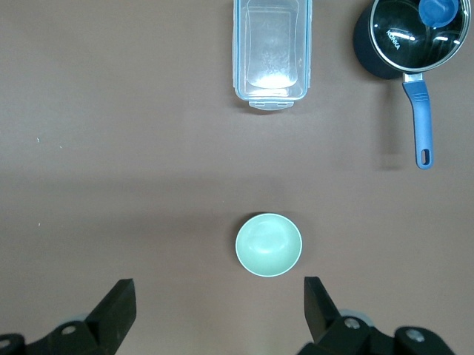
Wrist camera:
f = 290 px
In reality, the green bowl is 14 cm wide.
